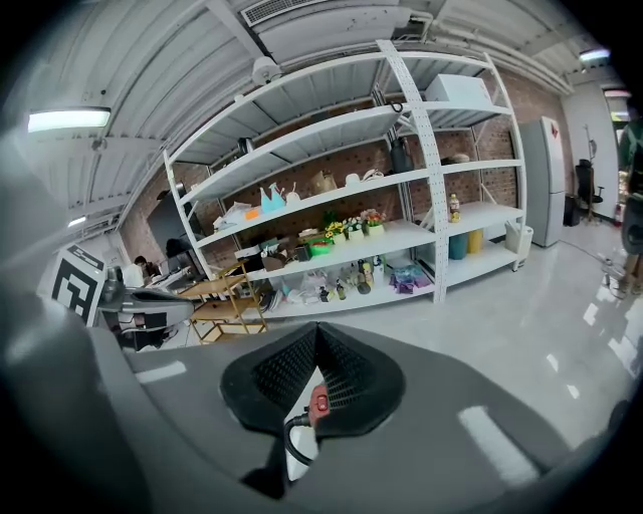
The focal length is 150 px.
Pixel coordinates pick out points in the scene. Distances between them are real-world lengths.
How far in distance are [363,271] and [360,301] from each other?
0.33m

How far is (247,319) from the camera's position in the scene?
1388 millimetres

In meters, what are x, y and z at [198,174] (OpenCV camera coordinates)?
(-1.624, -1.067, 1.519)

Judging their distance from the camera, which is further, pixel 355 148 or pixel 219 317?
pixel 355 148

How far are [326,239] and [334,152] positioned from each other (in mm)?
825

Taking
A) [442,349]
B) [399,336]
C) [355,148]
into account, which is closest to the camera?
[442,349]

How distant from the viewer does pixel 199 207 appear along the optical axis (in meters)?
1.70

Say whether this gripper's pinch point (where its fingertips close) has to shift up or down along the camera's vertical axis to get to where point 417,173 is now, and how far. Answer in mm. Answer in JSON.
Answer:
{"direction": "up", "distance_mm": 526}

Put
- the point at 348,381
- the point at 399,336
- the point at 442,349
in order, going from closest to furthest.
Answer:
the point at 348,381, the point at 442,349, the point at 399,336

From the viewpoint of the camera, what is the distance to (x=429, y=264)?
1272 millimetres

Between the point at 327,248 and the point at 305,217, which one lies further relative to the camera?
the point at 305,217

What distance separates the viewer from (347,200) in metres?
1.45

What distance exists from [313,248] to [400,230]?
2.265 feet

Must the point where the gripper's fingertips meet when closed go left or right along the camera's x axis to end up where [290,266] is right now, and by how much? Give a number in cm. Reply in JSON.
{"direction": "left", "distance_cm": 22.3}

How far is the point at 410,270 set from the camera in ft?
3.67

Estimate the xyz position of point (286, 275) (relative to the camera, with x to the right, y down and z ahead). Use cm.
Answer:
(-41.1, 23.0, 170.9)

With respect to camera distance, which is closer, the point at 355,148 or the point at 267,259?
the point at 267,259

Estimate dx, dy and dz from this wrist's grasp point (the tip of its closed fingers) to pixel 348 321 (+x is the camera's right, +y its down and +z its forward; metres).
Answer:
(0.220, 0.502, 1.098)

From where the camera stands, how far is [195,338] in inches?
55.32

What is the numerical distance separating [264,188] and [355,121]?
1140mm

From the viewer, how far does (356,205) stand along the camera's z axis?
145.2 centimetres

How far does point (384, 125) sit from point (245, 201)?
1.53 metres

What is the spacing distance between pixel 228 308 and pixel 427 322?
1521 millimetres

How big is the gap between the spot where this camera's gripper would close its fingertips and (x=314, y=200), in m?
0.85

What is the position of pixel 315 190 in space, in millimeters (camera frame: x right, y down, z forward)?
(-57, -562, 1244)

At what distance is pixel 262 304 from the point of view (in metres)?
1.33

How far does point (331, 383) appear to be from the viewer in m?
0.09
